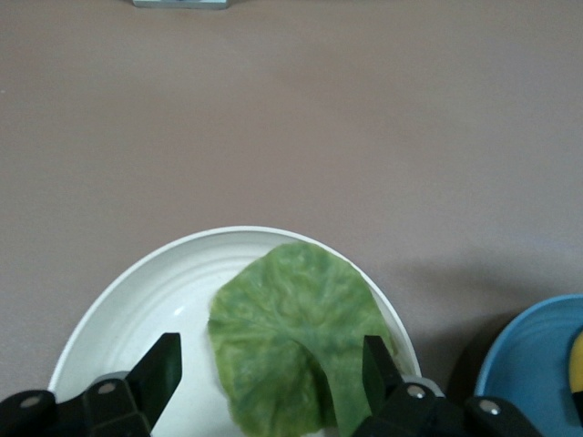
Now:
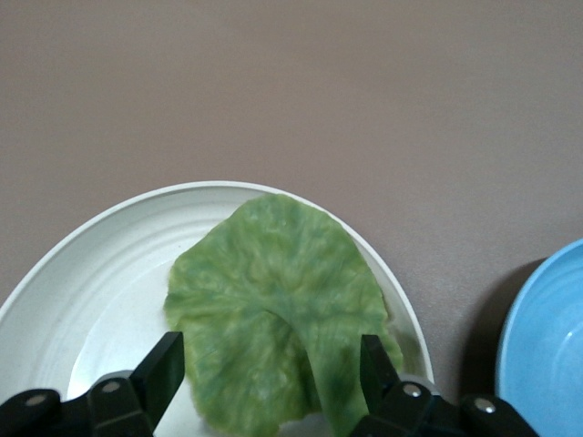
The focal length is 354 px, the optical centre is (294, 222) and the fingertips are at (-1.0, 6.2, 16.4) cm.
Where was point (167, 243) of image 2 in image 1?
[209, 274]
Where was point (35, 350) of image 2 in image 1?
[98, 362]
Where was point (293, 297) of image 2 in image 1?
[317, 331]
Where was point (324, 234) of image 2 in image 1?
[347, 281]
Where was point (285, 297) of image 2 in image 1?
[310, 330]
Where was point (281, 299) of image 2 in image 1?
[307, 332]
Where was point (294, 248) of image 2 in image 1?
[321, 290]
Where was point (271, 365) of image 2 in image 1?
[296, 387]
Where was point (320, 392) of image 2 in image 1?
[337, 413]
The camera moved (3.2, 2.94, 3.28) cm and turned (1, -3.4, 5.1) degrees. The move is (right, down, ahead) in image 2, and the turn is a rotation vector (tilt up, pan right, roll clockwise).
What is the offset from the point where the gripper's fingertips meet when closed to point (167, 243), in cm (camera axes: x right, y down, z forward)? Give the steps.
In image 1: (209, 274)
Lens distortion: small
With the camera's turn undone = (209, 274) rotated by (-1, 3.4, -5.1) degrees = (236, 286)
Parallax in x = 236 − 167 = 69 px
Pixels from centre = 236 − 294 = -58 px
Depth = (focal length × move right − pixels from centre × move ahead) ÷ parallax = (354 × 3.2 − (-58) × 3.28) ÷ 69 = (1132.8 − (-190.24)) ÷ 69 = 1323.04 ÷ 69 = 19.2 cm
Right of the camera = (x − centre x) × depth ÷ focal length = (167 − 294) × 19.2 ÷ 354 = -6.9 cm
Down from the camera = (y − centre y) × depth ÷ focal length = (243 − 222) × 19.2 ÷ 354 = 1.1 cm
Offset = (right, down, depth) − fingertips = (-6.9, 1.1, 19.2) − (-1.0, 6.2, 16.4) = (-5.9, -5.1, 2.8) cm
Is that point where the fingertips would close? no
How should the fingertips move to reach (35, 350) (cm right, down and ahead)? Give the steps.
In image 1: (98, 362)
Lens distortion: small
With the camera's turn undone = (98, 362) rotated by (-1, 3.4, -5.1) degrees = (136, 381)
Parallax in x = 136 − 35 = 101 px
Pixels from centre = 136 − 294 = -158 px
Depth = (focal length × move right − pixels from centre × move ahead) ÷ parallax = (354 × 3.2 − (-158) × 3.28) ÷ 101 = (1132.8 − (-518.24)) ÷ 101 = 1651.04 ÷ 101 = 16.3 cm
Right of the camera = (x − centre x) × depth ÷ focal length = (35 − 294) × 16.3 ÷ 354 = -11.9 cm
Down from the camera = (y − centre y) × depth ÷ focal length = (350 − 222) × 16.3 ÷ 354 = 5.9 cm
Offset = (right, down, depth) − fingertips = (-11.9, 5.9, 16.3) − (-1.0, 6.2, 16.4) = (-10.9, -0.3, -0.1) cm
Is that point where the fingertips would close? no
